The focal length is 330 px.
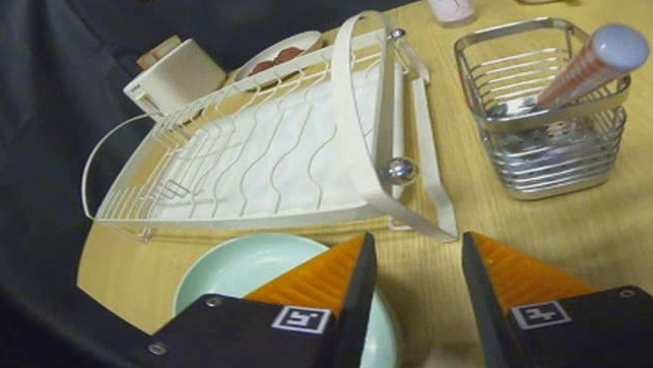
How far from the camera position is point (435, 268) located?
20.1 cm

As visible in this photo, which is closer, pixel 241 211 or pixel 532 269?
pixel 532 269

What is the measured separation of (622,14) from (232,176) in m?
0.55

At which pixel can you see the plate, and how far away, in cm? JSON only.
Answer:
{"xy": [233, 267], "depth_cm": 28.1}

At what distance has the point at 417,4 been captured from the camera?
1.707ft

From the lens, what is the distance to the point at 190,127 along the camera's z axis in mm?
585

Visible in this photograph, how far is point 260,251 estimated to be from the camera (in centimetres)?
27.2

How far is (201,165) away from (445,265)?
15.00 inches

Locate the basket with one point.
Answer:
(542,148)

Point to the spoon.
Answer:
(593, 64)

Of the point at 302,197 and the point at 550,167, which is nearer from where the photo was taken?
the point at 550,167

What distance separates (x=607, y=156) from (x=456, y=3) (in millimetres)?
347

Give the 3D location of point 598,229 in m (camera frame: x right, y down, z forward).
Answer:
(0.157, 0.041, 0.150)

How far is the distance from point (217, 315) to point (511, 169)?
0.17 m

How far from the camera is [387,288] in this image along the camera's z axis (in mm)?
210

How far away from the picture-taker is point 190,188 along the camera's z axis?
44.0 cm

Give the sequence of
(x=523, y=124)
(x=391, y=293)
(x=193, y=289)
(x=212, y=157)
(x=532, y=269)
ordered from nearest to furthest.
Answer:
1. (x=532, y=269)
2. (x=523, y=124)
3. (x=391, y=293)
4. (x=193, y=289)
5. (x=212, y=157)

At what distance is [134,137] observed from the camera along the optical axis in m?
1.00

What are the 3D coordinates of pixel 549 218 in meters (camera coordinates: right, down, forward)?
(0.137, 0.031, 0.175)

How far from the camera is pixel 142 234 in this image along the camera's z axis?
0.44 m
